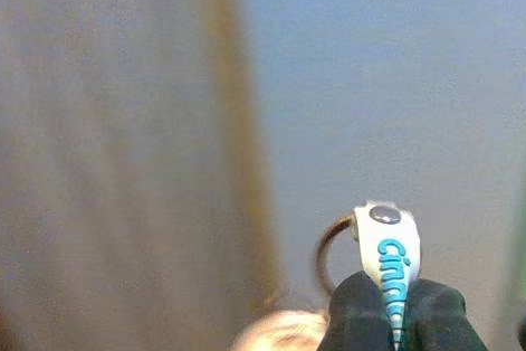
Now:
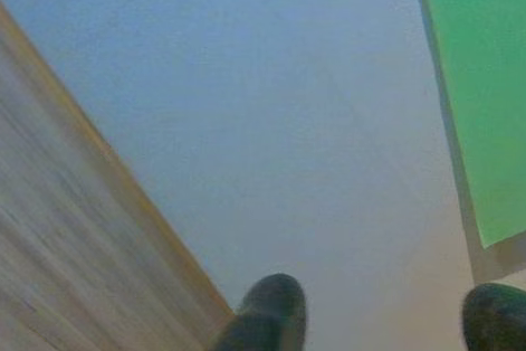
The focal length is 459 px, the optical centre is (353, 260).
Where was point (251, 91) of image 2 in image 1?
[393, 59]
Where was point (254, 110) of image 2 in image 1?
[386, 77]
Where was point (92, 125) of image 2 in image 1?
[237, 27]
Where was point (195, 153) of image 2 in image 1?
[314, 94]
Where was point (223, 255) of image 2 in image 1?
[290, 200]
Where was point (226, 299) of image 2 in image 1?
[272, 242]
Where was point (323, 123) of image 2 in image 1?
[441, 118]
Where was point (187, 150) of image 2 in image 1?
[308, 87]
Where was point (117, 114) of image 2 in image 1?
[265, 27]
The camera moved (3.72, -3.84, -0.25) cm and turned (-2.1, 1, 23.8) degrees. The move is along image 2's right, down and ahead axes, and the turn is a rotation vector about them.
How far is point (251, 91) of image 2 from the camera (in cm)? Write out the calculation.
Same point in image 1: (393, 59)
Lens distortion: small
Without the rotation = (393, 59) rotated by (2.1, -1, -23.8) degrees = (296, 42)
Parallax in y = 42 - 91 = -49 px
Pixels from centre = 42 - 260 = -218 px
Depth = (focal length · move down - pixels from centre · move ahead) / parallax = (459 · (-3.84) - (-218) · (-0.25)) / (-49) = (-1762.56 - 54.5) / (-49) = -1817.06 / (-49) = 37.1 cm
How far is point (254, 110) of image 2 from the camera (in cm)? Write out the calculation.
Same point in image 1: (386, 77)
Lens distortion: small
Without the rotation = (386, 77) rotated by (2.1, -1, -23.8) degrees = (297, 62)
Parallax in y = 62 - 110 = -48 px
Pixels from centre = 62 - 260 = -198 px
Depth = (focal length · move down - pixels from centre · move ahead) / parallax = (459 · (-3.84) - (-198) · (-0.25)) / (-48) = (-1762.56 - 49.5) / (-48) = -1812.06 / (-48) = 37.8 cm
